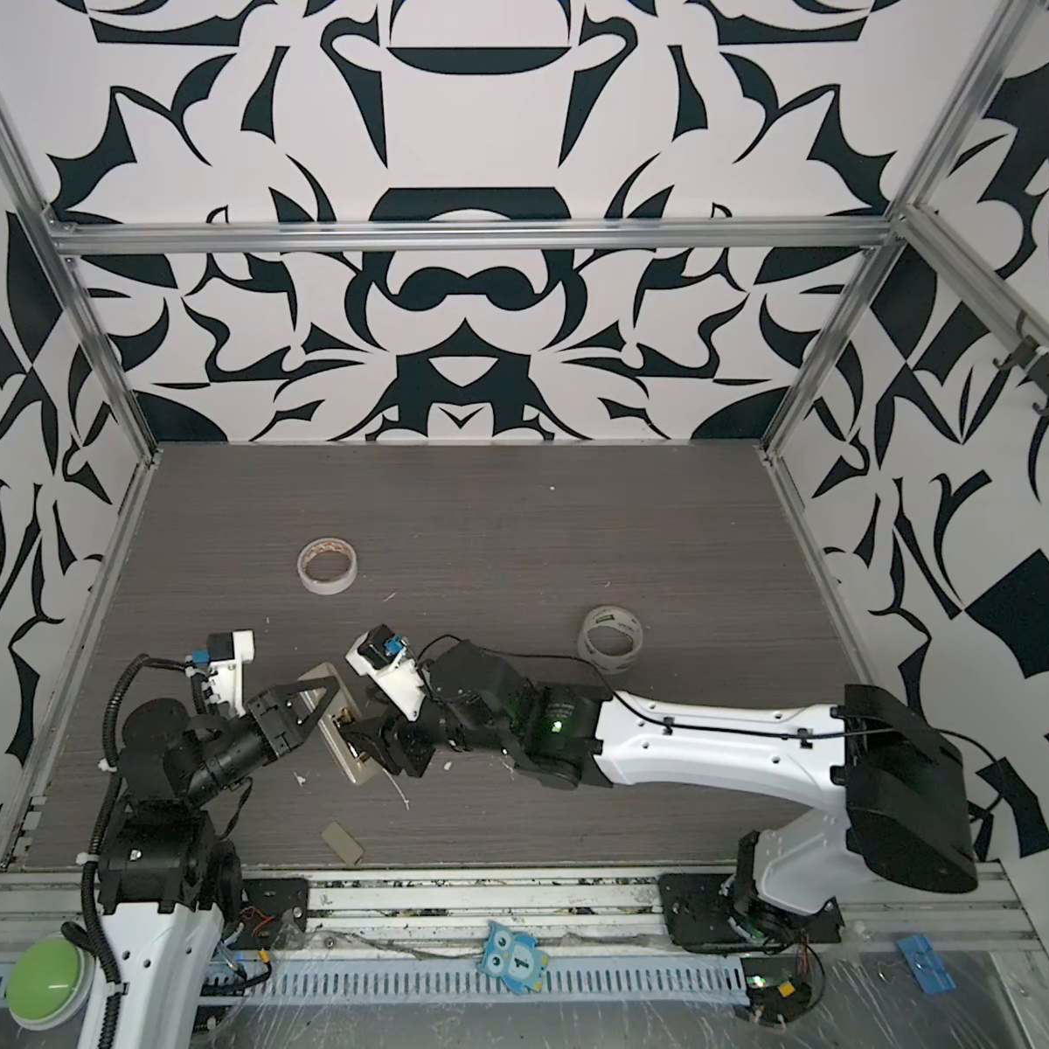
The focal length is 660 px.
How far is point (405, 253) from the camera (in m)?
0.979
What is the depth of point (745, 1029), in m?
0.699
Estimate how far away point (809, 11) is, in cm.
75.8
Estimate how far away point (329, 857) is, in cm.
79.3
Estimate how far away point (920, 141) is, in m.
0.867
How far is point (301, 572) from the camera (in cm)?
103.0
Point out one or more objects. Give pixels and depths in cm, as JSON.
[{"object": "grey battery cover", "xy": [333, 834], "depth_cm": 81.1}, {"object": "white masking tape roll", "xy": [326, 566], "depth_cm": 105.2}, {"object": "small electronics board", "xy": [779, 989], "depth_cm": 71.5}, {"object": "white slotted cable duct", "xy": [720, 980], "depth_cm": 71.8}, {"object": "blue tape piece", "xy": [918, 951], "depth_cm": 71.4}, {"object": "green push button", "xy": [45, 986], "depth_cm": 70.3}]
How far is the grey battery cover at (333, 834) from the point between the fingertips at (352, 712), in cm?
19.5
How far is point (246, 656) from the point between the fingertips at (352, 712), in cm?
13.1
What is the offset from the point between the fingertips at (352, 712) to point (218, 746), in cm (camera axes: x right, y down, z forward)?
-12.1, 0.8, -8.2
